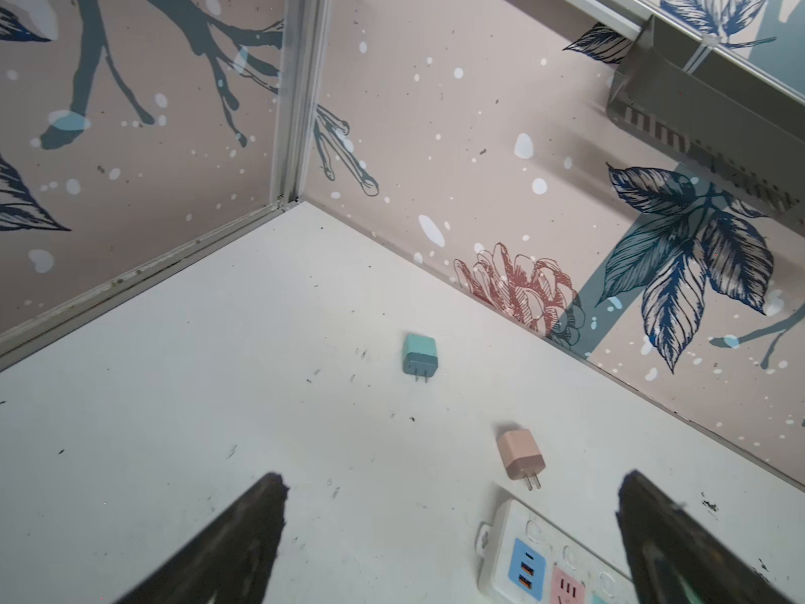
Input: In a 180-degree rotated copy of this photo, is the gripper to the left of the power strip?
a. no
b. yes
Output: a
Input: Suppose the wrist-camera picture is spun 180 degrees. Of the teal plug or the power strip, which ends up closer to the image's top?
a. the teal plug
b. the power strip
Output: b
